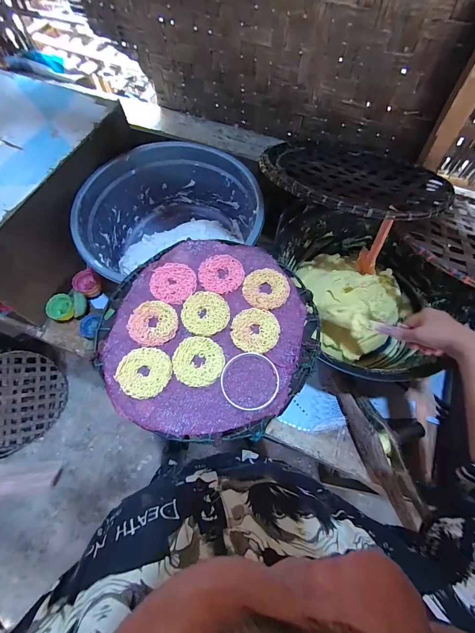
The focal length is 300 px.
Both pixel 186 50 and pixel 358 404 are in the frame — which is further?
pixel 186 50

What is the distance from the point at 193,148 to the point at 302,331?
21.16 inches

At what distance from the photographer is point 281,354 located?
0.468 meters

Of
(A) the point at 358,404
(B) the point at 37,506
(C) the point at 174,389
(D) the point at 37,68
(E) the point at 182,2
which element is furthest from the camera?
(B) the point at 37,506

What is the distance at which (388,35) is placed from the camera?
590mm

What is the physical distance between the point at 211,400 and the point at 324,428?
303 mm

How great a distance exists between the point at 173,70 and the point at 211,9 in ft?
0.664

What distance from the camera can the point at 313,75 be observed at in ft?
2.301

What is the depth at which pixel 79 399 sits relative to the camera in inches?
55.24

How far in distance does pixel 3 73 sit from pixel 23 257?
1.712 ft

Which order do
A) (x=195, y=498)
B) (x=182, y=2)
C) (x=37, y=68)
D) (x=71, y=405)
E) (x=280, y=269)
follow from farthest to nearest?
(x=71, y=405), (x=37, y=68), (x=182, y=2), (x=280, y=269), (x=195, y=498)

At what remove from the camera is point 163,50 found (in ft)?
2.664

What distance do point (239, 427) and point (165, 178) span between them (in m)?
0.685

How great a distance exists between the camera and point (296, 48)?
667 mm

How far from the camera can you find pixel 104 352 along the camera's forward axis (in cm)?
47.4

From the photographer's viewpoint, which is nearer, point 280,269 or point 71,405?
point 280,269

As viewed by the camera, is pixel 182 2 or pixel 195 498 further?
pixel 182 2

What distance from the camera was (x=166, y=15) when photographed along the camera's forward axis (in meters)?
0.735

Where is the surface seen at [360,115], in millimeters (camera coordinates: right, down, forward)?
(308, -497, 736)

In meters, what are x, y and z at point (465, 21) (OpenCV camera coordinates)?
(0.413, -0.531, 0.532)

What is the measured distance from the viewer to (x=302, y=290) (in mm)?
517

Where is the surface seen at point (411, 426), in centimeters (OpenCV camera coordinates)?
(36.8, 23.4, 60.1)

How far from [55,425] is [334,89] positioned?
161.5 centimetres
